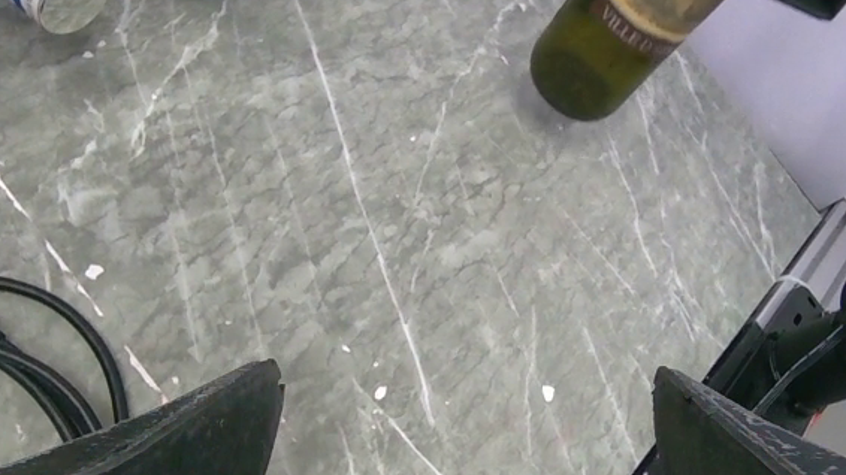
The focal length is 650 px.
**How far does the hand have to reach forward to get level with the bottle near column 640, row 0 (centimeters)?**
It's 28.0 cm.

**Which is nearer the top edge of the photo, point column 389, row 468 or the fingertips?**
The fingertips are nearer the top of the photo than point column 389, row 468.

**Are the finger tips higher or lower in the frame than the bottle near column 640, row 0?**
In the frame, the finger tips appear lower than the bottle near column 640, row 0.

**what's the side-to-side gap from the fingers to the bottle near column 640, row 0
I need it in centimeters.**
Approximately 8.7 cm to the right.

